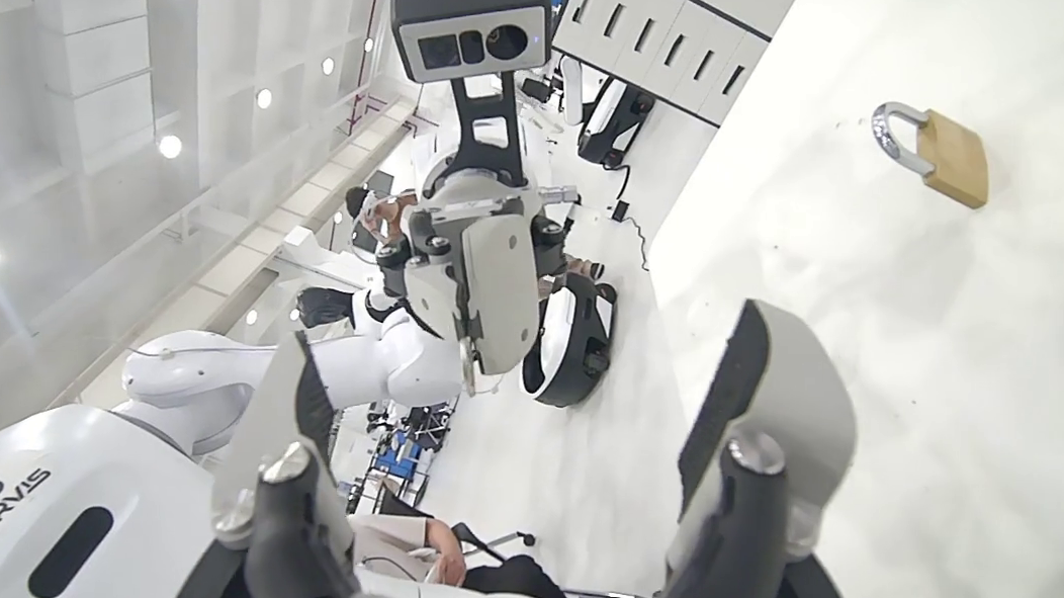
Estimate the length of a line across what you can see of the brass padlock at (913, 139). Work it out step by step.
Real size ≈ 6.5 cm
Edges: (871, 116), (988, 179)
Size in pixels = √((988 - 871)² + (179 - 116)²) = 133 px
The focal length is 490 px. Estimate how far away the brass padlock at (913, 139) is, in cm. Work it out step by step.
Depth = focal length × real size / size in pixels = 490 × 6.5 / 133 = 23.9 cm
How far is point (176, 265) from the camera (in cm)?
470.3
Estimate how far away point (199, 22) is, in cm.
381.2
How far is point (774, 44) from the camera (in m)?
0.49
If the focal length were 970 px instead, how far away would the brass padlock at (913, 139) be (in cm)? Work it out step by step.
Depth = focal length × real size / size in pixels = 970 × 6.5 / 133 = 47.4 cm
